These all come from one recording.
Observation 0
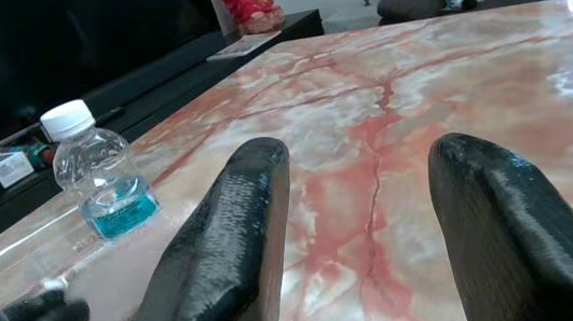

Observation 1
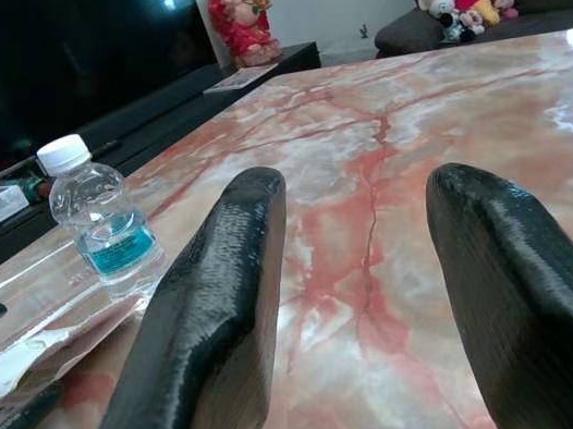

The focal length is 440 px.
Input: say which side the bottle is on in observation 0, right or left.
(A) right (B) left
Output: B
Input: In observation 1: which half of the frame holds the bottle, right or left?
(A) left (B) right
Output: A
